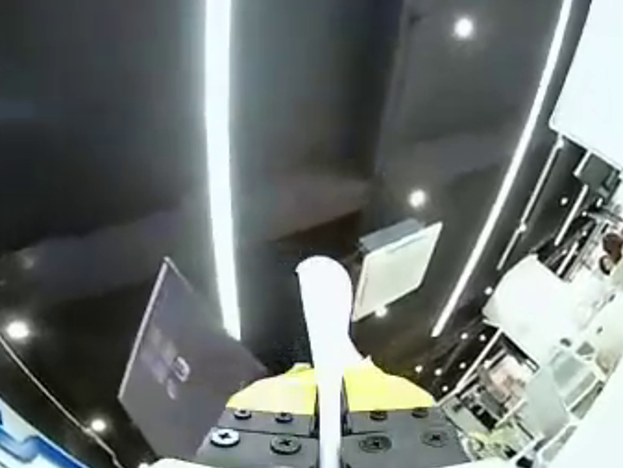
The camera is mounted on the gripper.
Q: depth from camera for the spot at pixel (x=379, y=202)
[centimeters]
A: Around 330.8 cm.
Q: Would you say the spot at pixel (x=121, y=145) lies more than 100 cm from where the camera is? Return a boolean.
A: True
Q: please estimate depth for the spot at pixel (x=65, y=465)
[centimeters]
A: Around 253.8 cm.
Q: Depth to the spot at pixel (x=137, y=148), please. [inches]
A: Around 79.5 in.
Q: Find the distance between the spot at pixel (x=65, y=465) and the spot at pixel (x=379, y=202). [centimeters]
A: Around 378.5 cm.
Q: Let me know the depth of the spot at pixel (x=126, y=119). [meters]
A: Around 1.883 m.
